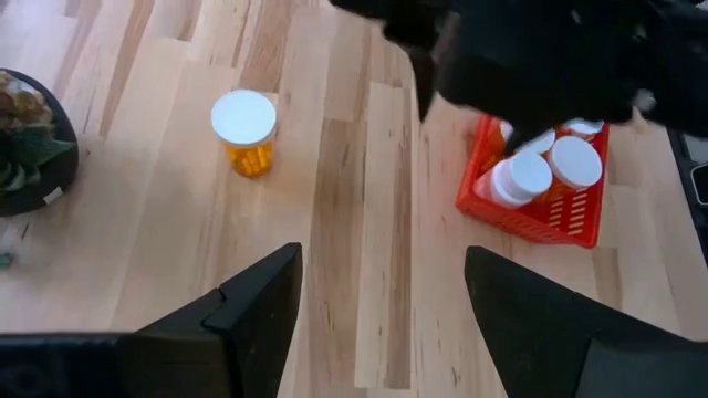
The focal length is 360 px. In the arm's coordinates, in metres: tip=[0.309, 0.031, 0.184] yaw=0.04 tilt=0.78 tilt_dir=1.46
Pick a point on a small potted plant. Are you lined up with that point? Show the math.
Small potted plant: at (38, 137)
Where the gripper would land if lowered straight down: (334, 323)
Error right in the picture: about -0.185 m
Error up in the picture: about 0.092 m
Picture right, in the arm's axes = (cos(yaw), sin(yaw)) = (cos(0.04), sin(0.04)) = (0.999, 0.040)
Picture up, in the arm's axes = (-sin(yaw), cos(yaw)) = (-0.040, 0.999)
Move = error right * picture right + error up * picture up = -0.185 * (0.999, 0.040) + 0.092 * (-0.040, 0.999) = (-0.188, 0.085) m
Goal = tip + move = (0.309, 0.031) + (-0.188, 0.085) = (0.121, 0.116) m
Distance to move = sqrt((-0.188)^2 + 0.085^2) = 0.206 m
Lined up (within 0.02 m)? 0.206 >= 0.02, so no
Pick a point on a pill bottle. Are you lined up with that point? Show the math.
Pill bottle: at (517, 180)
Where the gripper would land if lowered straight down: (334, 323)
Error right in the picture: about 0.131 m
Error up in the picture: about 0.099 m
Picture right, in the arm's axes = (cos(yaw), sin(yaw)) = (cos(0.04), sin(0.04)) = (0.999, 0.040)
Picture up, in the arm's axes = (-sin(yaw), cos(yaw)) = (-0.040, 0.999)
Move = error right * picture right + error up * picture up = 0.131 * (0.999, 0.040) + 0.099 * (-0.040, 0.999) = (0.127, 0.104) m
Goal = tip + move = (0.309, 0.031) + (0.127, 0.104) = (0.436, 0.135) m
Distance to move = sqrt(0.127^2 + 0.104^2) = 0.164 m
Lined up (within 0.02 m)? 0.164 >= 0.02, so no
